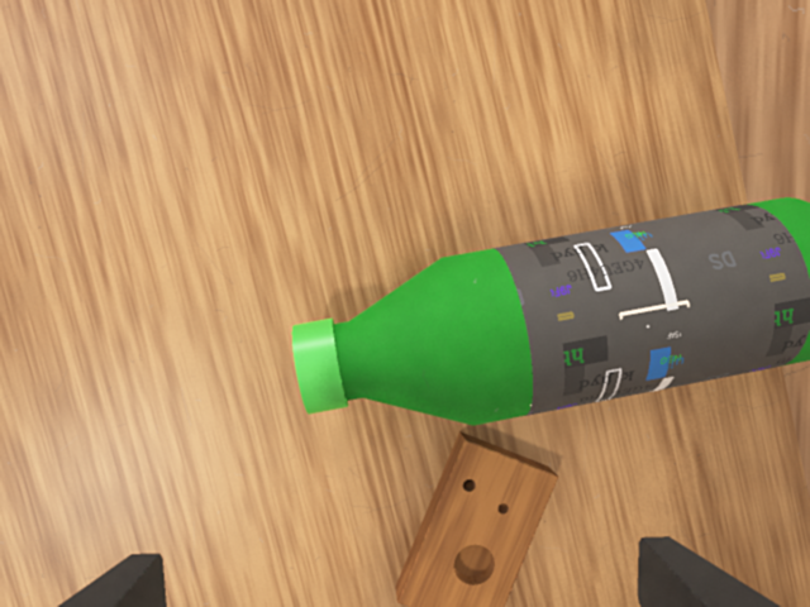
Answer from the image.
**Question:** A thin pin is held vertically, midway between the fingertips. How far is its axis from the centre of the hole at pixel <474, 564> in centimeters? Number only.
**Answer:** 5.8

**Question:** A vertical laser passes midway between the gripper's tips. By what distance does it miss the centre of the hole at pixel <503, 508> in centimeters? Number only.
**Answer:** 5.2

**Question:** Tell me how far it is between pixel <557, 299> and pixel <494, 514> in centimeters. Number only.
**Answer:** 9.2

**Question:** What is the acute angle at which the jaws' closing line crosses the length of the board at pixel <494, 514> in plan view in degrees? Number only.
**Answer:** 66

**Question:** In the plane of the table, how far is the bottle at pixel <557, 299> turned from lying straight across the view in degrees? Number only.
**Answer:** 10

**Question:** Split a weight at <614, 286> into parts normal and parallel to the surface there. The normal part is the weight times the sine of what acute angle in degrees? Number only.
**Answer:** 67

